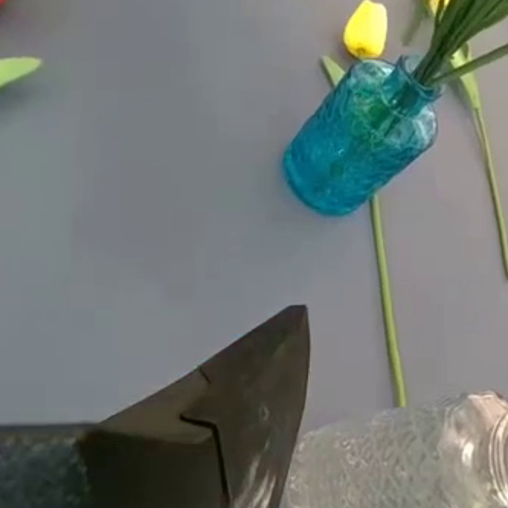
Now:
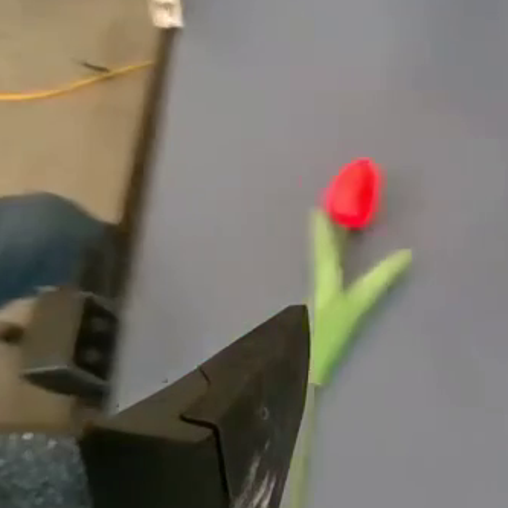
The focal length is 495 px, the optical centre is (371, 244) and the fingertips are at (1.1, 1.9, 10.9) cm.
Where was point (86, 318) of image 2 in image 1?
out of view
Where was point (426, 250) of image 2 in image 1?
[56, 70]
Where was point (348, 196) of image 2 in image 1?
out of view
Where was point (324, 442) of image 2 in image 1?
out of view
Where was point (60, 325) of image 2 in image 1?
out of view
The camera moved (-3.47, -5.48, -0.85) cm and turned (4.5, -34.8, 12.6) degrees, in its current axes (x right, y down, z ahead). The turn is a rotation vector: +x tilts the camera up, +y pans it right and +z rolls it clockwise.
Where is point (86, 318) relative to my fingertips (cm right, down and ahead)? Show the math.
In image 1: out of view, so can't triangulate
Depth by eye ≈ 25.0 cm
Right of the camera ≈ -14.6 cm
Down from the camera ≈ 3.8 cm
Offset = (right, down, depth) - fingertips = (-14.6, 3.8, 25.0) - (1.1, 1.9, 10.9) = (-15.7, 1.9, 14.1) cm
If I closed now, would that point be between the fingertips? no
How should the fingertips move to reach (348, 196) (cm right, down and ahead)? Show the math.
In image 1: out of view, so can't triangulate
Depth by eye ≈ 31.1 cm
Right of the camera = (x - centre x) * depth / focal length = (348 - 371) * 31.1 / 495 = -1.4 cm
Down from the camera = (y - centre y) * depth / focal length = (196 - 244) * 31.1 / 495 = -3.0 cm
Offset = (right, down, depth) - fingertips = (-1.4, -3.0, 31.1) - (1.1, 1.9, 10.9) = (-2.5, -4.9, 20.2) cm
If I closed now, would that point be between the fingertips? no
